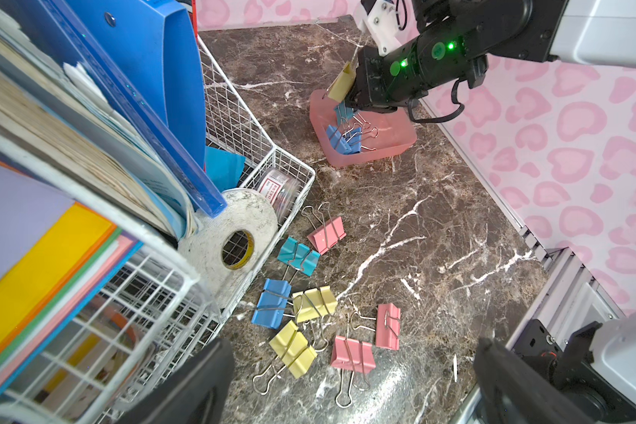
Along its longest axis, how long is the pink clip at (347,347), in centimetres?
5.4
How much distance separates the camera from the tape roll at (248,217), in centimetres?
28.2
